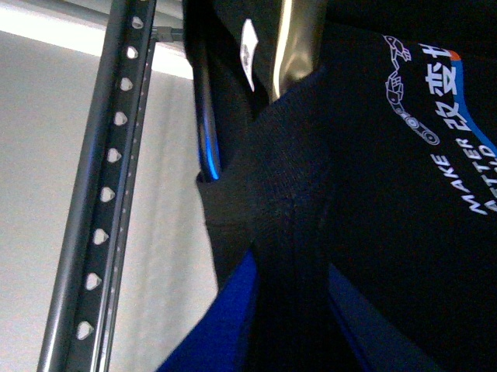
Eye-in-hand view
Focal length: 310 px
remaining stroke from the jaw tips to the rail at (109, 194) ... 27.2 centimeters
the rail at (109, 194) offset from gripper (L/R) ... 19.3 centimeters to the left
